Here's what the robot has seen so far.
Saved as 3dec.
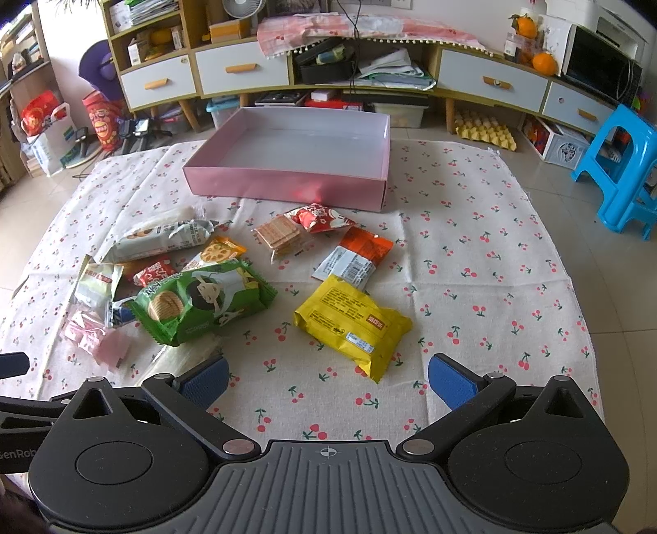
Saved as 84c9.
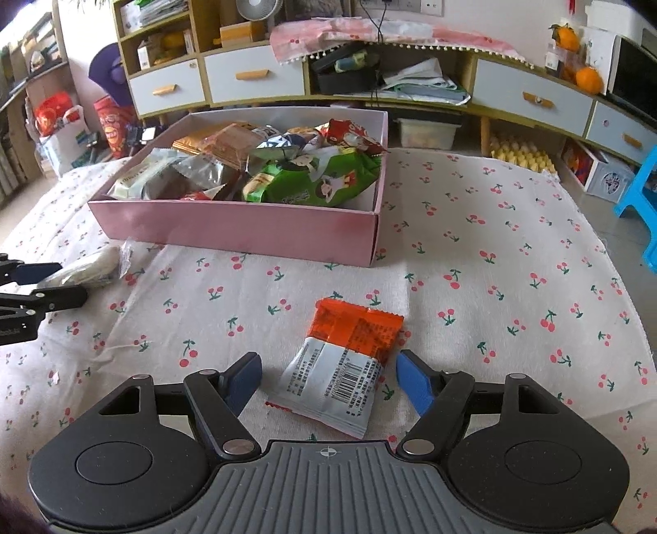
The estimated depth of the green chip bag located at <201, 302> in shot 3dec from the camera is 218 millimetres.
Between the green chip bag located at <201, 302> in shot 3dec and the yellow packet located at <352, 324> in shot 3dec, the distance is 120 millimetres.
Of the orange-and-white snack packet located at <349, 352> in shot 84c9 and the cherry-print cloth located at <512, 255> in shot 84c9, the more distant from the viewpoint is the cherry-print cloth.
